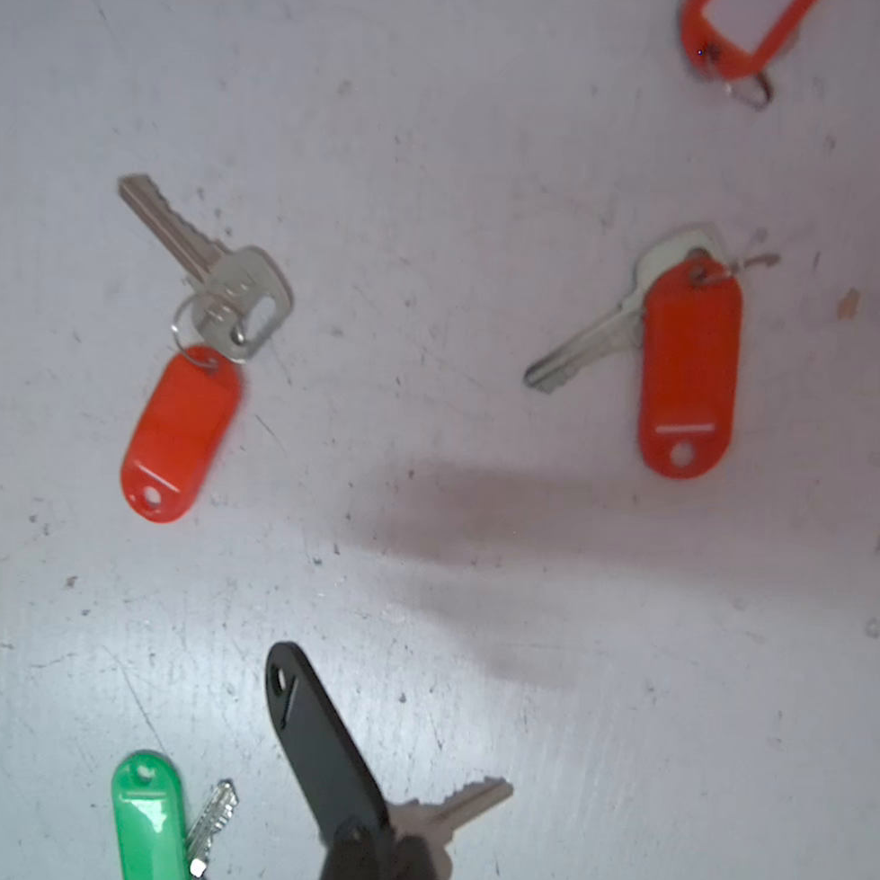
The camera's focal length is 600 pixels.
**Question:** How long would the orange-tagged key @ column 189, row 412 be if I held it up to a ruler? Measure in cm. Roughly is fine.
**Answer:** Around 5 cm

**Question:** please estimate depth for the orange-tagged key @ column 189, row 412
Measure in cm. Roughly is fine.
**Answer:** Around 17 cm

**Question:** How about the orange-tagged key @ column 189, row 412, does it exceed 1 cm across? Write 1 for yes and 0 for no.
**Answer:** 1

